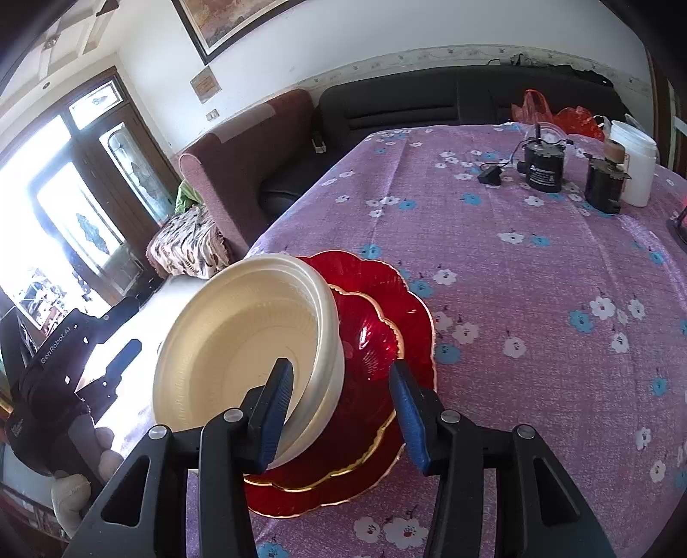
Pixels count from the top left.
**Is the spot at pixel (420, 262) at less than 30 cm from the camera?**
Yes.

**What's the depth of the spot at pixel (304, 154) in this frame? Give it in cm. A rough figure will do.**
134 cm.

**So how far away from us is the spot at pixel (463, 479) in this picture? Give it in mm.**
49 mm.

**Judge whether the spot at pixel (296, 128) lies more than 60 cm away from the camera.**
Yes.

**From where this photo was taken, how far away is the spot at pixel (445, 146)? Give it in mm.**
403 mm.

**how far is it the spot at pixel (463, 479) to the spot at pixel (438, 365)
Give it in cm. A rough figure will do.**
13 cm.

